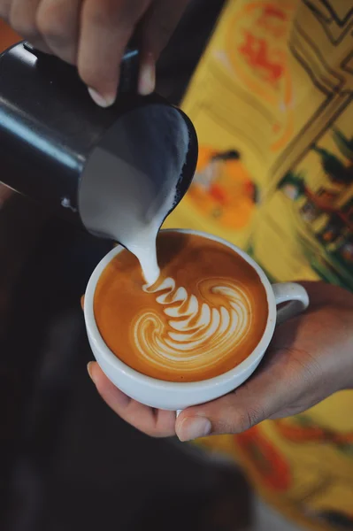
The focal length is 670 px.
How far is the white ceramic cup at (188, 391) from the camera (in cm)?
35.2
